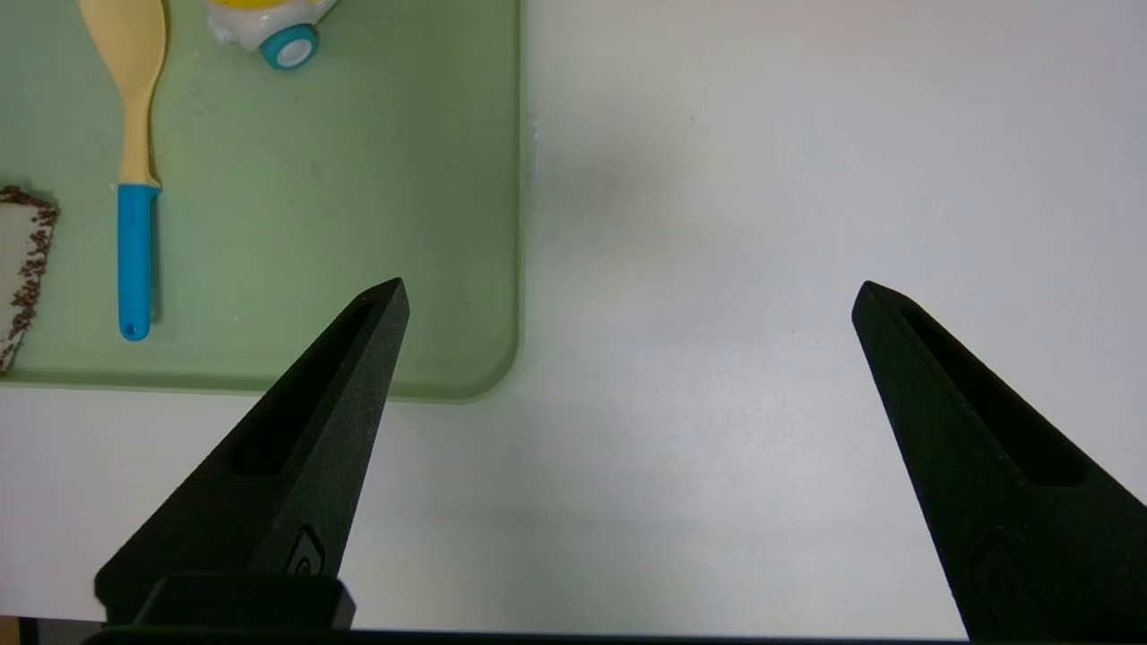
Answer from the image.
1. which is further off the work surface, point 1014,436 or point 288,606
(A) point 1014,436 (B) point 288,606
B
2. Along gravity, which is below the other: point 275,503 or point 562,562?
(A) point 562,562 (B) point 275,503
A
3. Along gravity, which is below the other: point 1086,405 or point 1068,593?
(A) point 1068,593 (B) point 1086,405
B
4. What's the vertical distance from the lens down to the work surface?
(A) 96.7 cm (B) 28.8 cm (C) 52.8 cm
B
